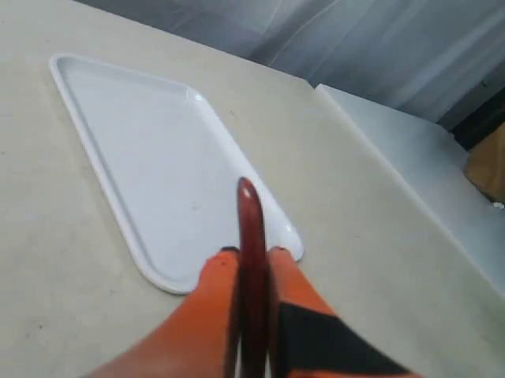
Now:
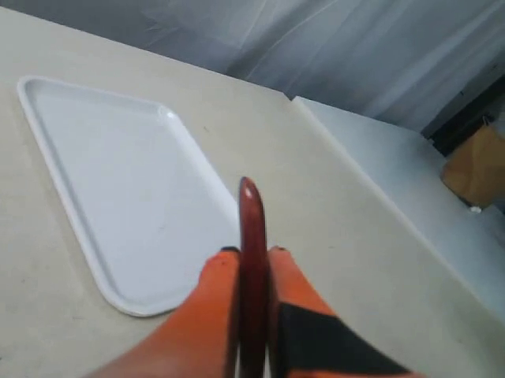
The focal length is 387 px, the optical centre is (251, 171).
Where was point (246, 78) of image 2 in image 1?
[269, 64]
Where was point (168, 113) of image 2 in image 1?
[196, 96]
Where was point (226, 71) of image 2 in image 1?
[249, 56]
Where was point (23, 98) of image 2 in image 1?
[56, 75]
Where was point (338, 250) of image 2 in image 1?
[364, 238]
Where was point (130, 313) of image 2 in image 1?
[166, 289]
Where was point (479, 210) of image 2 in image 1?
[501, 206]
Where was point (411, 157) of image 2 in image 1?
[433, 149]
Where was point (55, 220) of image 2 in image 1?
[91, 196]
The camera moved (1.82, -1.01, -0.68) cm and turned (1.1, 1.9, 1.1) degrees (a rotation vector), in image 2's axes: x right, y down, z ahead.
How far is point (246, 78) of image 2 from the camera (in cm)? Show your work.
In image 1: (269, 64)
Lens distortion: small
Corrected for the turn = (269, 64) rotated by (-1.1, -1.9, -1.1) degrees = (254, 72)
Shift in x = 254 - 246 = 8 px, too small to triangulate
Estimated depth ≈ 96.0 cm
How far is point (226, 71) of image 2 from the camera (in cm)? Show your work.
In image 1: (249, 56)
Lens distortion: small
Corrected for the turn = (249, 56) rotated by (-1.1, -1.9, -1.1) degrees = (234, 64)
Shift in x = 234 - 226 = 8 px, too small to triangulate
Estimated depth ≈ 90.1 cm
